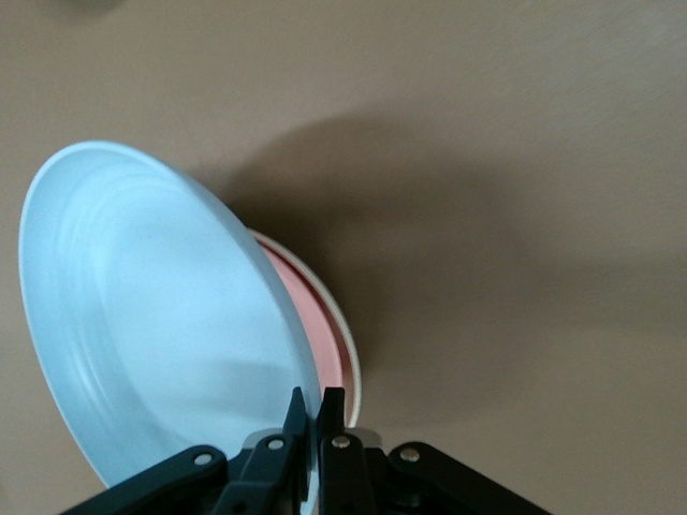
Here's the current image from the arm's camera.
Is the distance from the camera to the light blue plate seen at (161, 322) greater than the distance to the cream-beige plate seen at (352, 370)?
No.
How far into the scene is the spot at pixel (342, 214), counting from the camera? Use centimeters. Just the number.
24.7
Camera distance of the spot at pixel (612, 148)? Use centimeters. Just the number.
19.0
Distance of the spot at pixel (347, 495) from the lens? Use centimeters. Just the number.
8.8
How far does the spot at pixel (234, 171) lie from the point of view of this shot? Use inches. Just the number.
10.5
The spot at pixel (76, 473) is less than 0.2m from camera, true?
No.
